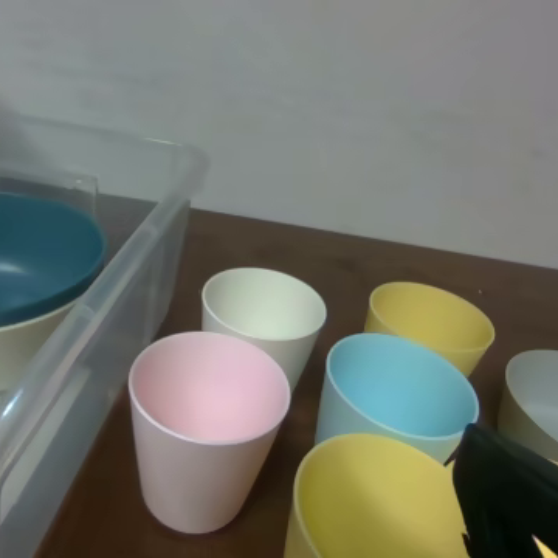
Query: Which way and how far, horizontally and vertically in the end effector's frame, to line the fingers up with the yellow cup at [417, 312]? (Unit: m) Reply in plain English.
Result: It's 0.145 m right and 0.097 m down.
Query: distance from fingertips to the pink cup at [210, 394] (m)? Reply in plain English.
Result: The pink cup at [210, 394] is 0.192 m away.
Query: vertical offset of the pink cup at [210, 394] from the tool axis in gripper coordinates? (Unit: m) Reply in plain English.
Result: It's 0.107 m down.
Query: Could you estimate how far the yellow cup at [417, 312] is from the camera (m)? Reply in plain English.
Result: Close to 0.352 m.
